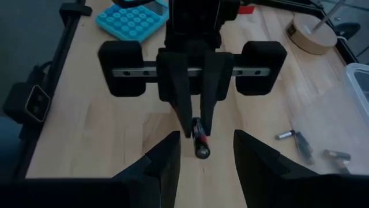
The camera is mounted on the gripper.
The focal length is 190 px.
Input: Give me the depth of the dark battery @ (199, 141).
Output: 11.8 centimeters
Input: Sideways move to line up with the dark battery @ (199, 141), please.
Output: left: 0.2 centimeters
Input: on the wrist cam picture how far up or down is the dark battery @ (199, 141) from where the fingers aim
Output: down: 0.7 centimeters
